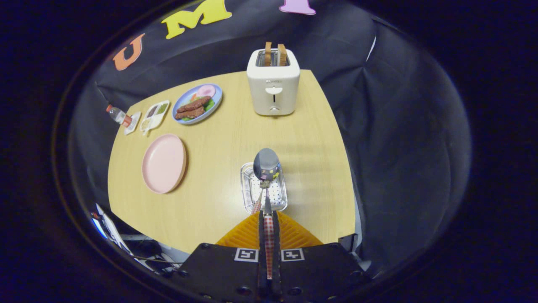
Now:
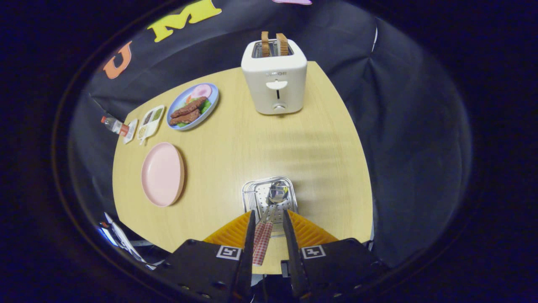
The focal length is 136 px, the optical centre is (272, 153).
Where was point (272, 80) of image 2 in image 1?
[271, 86]
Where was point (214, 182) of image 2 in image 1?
[213, 171]
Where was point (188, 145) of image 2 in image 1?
[191, 138]
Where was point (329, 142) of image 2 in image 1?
[315, 141]
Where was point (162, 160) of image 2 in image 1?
[164, 150]
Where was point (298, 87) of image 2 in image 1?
[291, 93]
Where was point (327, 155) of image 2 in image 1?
[313, 153]
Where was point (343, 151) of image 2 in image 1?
[327, 149]
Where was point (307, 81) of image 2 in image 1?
[300, 87]
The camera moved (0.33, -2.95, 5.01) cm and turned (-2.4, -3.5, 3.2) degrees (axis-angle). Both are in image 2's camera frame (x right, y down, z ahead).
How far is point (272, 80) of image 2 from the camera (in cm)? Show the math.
Same point in image 1: (271, 86)
Lens distortion: too large to triangulate
Estimated depth ≈ 21.1 cm
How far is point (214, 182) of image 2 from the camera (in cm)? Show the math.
Same point in image 1: (213, 171)
Lens distortion: too large to triangulate
Estimated depth ≈ 29.6 cm
